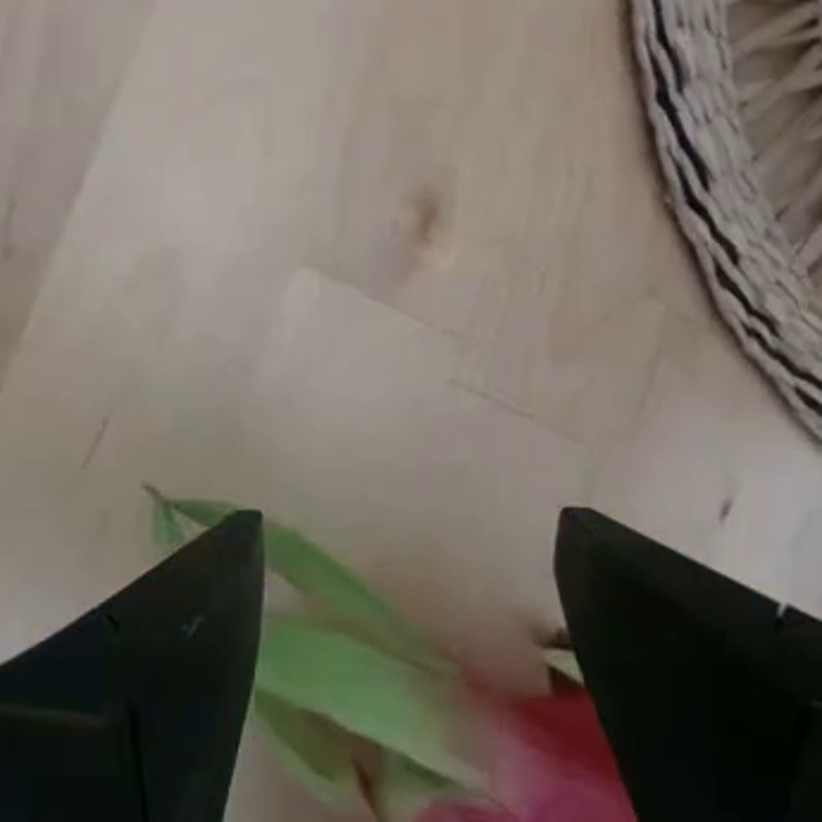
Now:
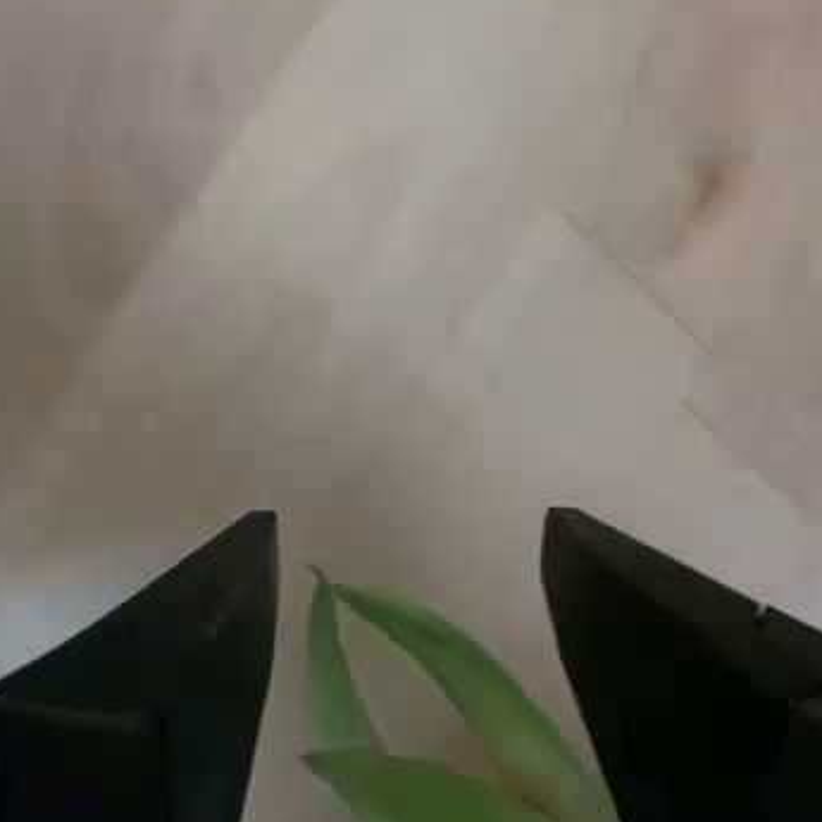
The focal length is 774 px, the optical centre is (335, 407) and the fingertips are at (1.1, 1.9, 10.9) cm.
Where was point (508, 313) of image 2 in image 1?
[290, 347]
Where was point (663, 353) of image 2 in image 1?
[424, 349]
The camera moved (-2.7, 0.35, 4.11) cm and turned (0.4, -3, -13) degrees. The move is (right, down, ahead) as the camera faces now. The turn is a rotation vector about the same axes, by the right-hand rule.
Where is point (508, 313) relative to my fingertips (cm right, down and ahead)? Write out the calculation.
Match in image 1: (290, 347)
Lens distortion: small
Without the rotation = (290, 347) rotated by (-0.4, 3, 13) degrees = (344, 348)
Parallax in x = 344 - 508 = -164 px
Pixels from centre = 344 - 335 = 9 px
Depth = (focal length * move right - pixels from centre * move ahead) / parallax = (774 * (-2.7) - 9 * 4.11) / (-164) = (-2089.8 - 36.99) / (-164) = -2126.79 / (-164) = 13.0 cm
Right of the camera = (x - centre x) * depth / focal length = (508 - 335) * 13.0 / 774 = 2.9 cm
Down from the camera = (y - centre y) * depth / focal length = (313 - 407) * 13.0 / 774 = -1.6 cm
Offset = (right, down, depth) - fingertips = (2.9, -1.6, 13.0) - (1.1, 1.9, 10.9) = (1.8, -3.5, 2.1) cm
Between the fingers? no
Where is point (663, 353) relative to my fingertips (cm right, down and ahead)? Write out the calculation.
Match in image 1: (424, 349)
Lens distortion: small
Without the rotation = (424, 349) rotated by (-0.4, 3, 13) degrees = (475, 380)
Parallax in x = 475 - 663 = -188 px
Pixels from centre = 475 - 335 = 140 px
Depth = (focal length * move right - pixels from centre * move ahead) / parallax = (774 * (-2.7) - 140 * 4.11) / (-188) = (-2089.8 - 575.4) / (-188) = -2665.2 / (-188) = 14.2 cm
Right of the camera = (x - centre x) * depth / focal length = (663 - 335) * 14.2 / 774 = 6.0 cm
Down from the camera = (y - centre y) * depth / focal length = (353 - 407) * 14.2 / 774 = -1.0 cm
Offset = (right, down, depth) - fingertips = (6.0, -1.0, 14.2) - (1.1, 1.9, 10.9) = (4.9, -2.9, 3.3) cm
Between the fingers? no
